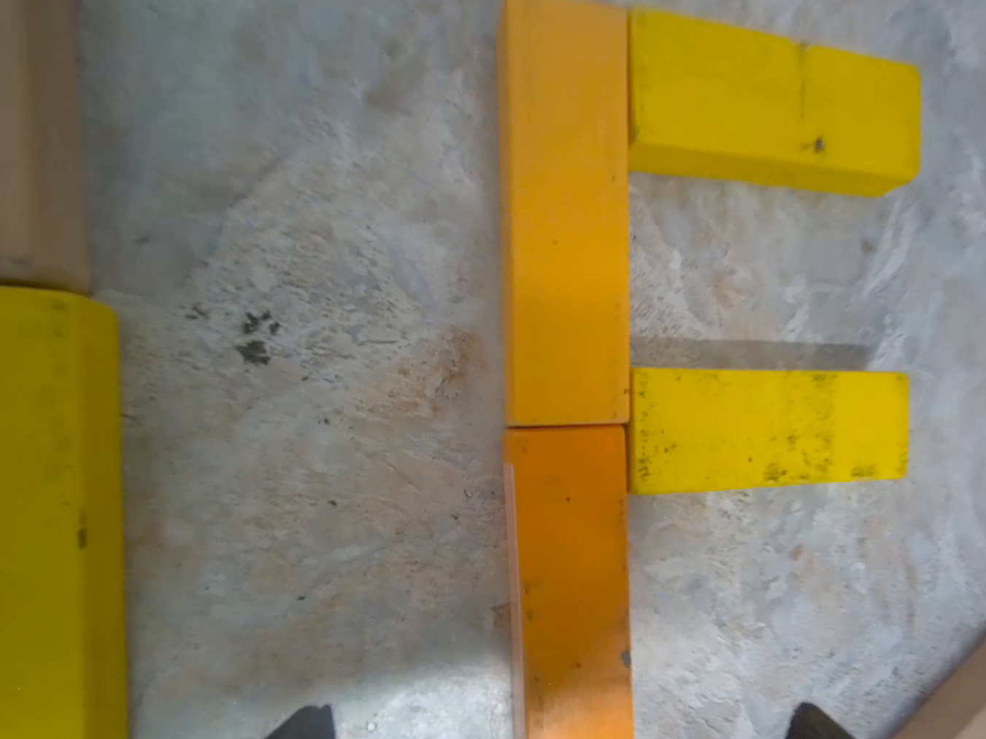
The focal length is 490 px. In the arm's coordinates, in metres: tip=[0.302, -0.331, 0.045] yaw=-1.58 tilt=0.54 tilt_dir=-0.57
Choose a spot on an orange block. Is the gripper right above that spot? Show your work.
Orange block: at (565, 466)
Going straight down, the gripper lands at: (534, 675)
Offset right in the image ≈ 0.007 m
Offset up in the image ≈ 0.044 m
Image right, in the arm's axes = (cos(yaw), sin(yaw)) = (cos(-1.58), sin(-1.58)) = (-0.009, -1.000)
Image up, in the arm's axes = (-sin(yaw), cos(yaw)) = (1.000, -0.009)
Move = offset right × image right + offset up × image up = 0.007 × (-0.009, -1.000) + 0.044 × (1.000, -0.009) = (0.044, -0.007) m
Goal = tip + move = (0.302, -0.331) + (0.044, -0.007) = (0.346, -0.338) m
Length of the move = √(0.044² + (-0.007)²) = 0.045 m
Lined up (within 0.02 m)? 0.045 ≥ 0.02, so no
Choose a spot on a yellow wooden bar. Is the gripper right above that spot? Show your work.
Yellow wooden bar: at (726, 430)
Going straight down, the gripper lands at: (534, 675)
Offset right in the image ≈ 0.050 m
Offset up in the image ≈ 0.052 m
Image right, in the arm's axes = (cos(yaw), sin(yaw)) = (cos(-1.58), sin(-1.58)) = (-0.009, -1.000)
Image up, in the arm's axes = (-sin(yaw), cos(yaw)) = (1.000, -0.009)
Move = offset right × image right + offset up × image up = 0.050 × (-0.009, -1.000) + 0.052 × (1.000, -0.009) = (0.052, -0.050) m
Goal = tip + move = (0.302, -0.331) + (0.052, -0.050) = (0.354, -0.381) m
Length of the move = √(0.052² + (-0.050)²) = 0.072 m
Lined up (within 0.02 m)? 0.072 ≥ 0.02, so no
